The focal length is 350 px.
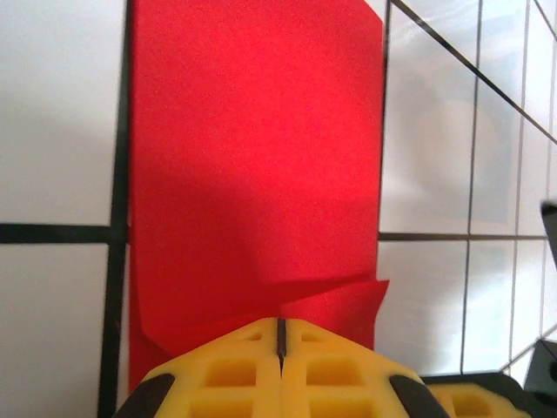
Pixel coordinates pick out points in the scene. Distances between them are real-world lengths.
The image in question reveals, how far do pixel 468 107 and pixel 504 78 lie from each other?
0.235 feet

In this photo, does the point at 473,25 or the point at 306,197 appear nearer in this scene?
the point at 306,197

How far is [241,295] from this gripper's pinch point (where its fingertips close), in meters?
0.016

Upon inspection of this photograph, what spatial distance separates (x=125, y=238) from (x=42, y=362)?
0.092 feet

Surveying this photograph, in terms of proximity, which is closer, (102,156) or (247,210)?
(102,156)

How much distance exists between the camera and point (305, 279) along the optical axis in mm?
114

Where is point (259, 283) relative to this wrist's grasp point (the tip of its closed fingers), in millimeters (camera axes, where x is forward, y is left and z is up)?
(7, 6, 13)

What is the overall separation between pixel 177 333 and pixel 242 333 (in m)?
0.016

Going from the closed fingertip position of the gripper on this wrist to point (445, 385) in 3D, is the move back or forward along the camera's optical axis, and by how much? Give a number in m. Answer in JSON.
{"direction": "forward", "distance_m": 0.022}

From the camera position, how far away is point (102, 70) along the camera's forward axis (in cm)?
7.2

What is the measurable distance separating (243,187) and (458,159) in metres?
0.149

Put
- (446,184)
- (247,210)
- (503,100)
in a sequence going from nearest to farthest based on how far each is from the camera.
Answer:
(247,210), (446,184), (503,100)

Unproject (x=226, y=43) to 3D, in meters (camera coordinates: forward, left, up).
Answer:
(0.091, 0.013, 0.044)

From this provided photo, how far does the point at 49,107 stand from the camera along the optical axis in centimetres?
6.6

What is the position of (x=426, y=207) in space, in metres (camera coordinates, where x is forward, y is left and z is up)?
(0.169, -0.073, 0.002)

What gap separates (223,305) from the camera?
9.3 centimetres

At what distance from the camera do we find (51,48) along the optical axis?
2.58 inches

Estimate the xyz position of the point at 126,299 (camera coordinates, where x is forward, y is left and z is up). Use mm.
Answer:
(76, 34, -20)

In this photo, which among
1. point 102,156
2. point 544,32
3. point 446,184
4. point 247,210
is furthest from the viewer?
point 544,32

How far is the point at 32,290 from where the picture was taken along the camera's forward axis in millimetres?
65

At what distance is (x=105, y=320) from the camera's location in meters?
0.074

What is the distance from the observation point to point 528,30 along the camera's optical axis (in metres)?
0.277

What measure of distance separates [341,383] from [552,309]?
0.415m

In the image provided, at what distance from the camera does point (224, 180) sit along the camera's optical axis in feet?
0.301

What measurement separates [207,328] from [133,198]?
0.039 m

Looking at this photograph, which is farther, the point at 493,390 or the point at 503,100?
the point at 503,100

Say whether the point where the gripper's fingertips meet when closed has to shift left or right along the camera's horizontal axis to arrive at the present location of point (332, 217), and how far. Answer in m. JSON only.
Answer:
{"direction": "right", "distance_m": 0.018}
